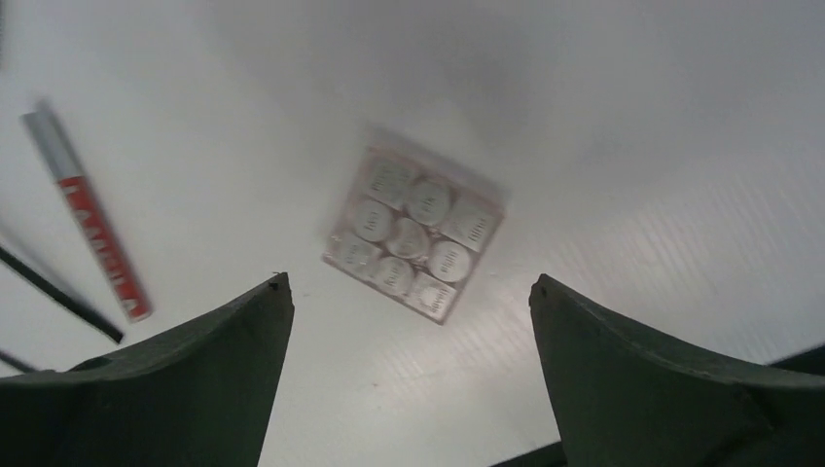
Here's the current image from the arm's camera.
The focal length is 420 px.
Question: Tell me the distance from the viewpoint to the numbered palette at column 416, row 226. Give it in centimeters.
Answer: From where the picture was taken, the numbered palette at column 416, row 226 is about 19.9 centimetres away.

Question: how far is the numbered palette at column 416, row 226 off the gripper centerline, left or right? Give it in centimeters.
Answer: For the fingers to line up with the numbered palette at column 416, row 226, the hand should shift 0.2 centimetres right.

